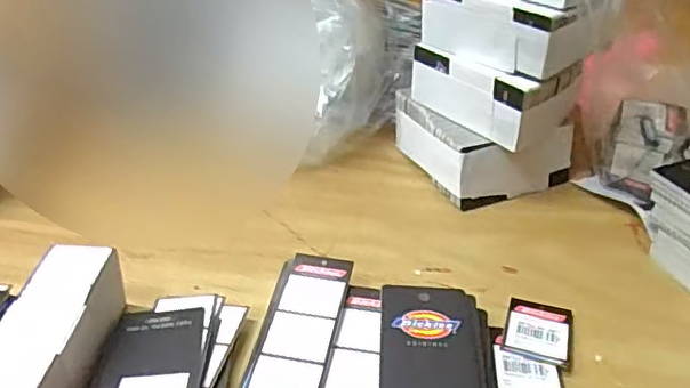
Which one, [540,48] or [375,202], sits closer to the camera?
[540,48]

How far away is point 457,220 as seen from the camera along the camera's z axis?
1.614 feet

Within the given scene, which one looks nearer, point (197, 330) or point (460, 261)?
point (197, 330)

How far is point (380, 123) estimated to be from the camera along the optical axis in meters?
0.570

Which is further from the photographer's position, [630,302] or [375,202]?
[375,202]

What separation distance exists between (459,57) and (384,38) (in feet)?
0.405

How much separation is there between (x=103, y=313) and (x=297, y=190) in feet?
0.614

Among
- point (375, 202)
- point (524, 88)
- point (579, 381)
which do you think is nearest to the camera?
point (579, 381)

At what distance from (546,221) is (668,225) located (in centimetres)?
8.5

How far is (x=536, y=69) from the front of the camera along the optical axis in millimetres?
455

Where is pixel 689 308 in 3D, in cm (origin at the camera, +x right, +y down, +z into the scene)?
(22.0, 7.3, 41.7)

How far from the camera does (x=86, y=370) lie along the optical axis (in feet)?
1.126

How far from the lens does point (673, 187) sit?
431 mm

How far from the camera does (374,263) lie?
1.471 feet

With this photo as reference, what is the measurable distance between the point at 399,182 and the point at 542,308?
169 millimetres

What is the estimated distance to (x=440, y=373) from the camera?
330 millimetres

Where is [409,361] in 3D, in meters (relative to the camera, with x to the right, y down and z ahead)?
(0.033, 0.087, 0.338)

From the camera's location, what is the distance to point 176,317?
38.0 cm

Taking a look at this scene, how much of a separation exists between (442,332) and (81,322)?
0.190m

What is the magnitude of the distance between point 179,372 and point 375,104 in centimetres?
30.3

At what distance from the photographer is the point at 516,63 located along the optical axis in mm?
464

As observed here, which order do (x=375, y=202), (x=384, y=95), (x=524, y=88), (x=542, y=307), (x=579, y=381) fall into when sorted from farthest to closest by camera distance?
(x=384, y=95)
(x=375, y=202)
(x=524, y=88)
(x=542, y=307)
(x=579, y=381)

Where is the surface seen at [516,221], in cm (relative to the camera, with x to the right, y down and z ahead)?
(12.9, 2.1, 49.0)
